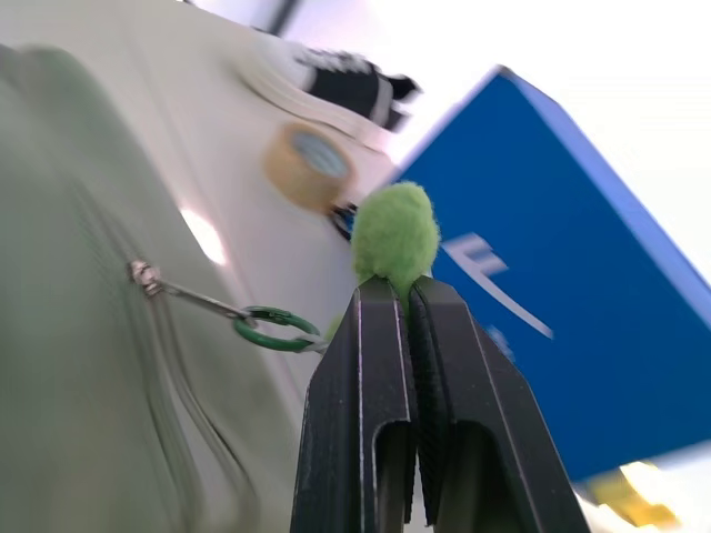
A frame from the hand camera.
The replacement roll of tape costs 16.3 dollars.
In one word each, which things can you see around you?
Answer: shoe, tape, box, bag, keychain
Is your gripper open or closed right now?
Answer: closed on something
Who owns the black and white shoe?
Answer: can't tell from the photo
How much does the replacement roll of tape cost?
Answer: 16.3 dollars
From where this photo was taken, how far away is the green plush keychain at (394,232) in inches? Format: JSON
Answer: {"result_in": 3.6}
